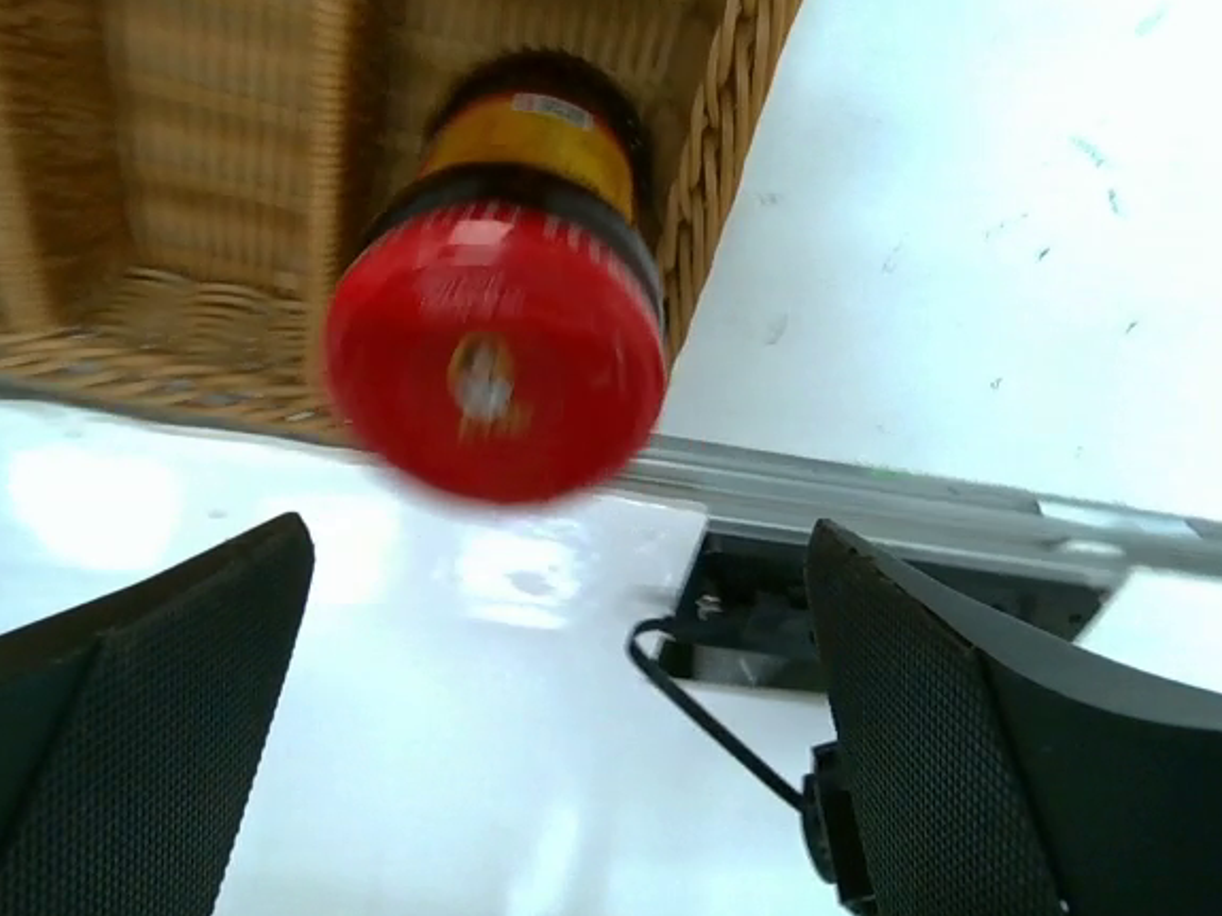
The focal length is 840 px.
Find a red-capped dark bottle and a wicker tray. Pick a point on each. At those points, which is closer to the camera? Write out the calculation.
Red-capped dark bottle: at (496, 360), depth ≈ 15.1 cm
Wicker tray: at (751, 75), depth ≈ 19.7 cm
Comparison: 15.1 < 19.7
Closer to the camera: red-capped dark bottle
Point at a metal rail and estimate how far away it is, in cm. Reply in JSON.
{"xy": [931, 511], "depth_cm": 38.6}
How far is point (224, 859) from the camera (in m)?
0.118
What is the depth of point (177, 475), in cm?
35.8
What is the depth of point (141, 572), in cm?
39.8
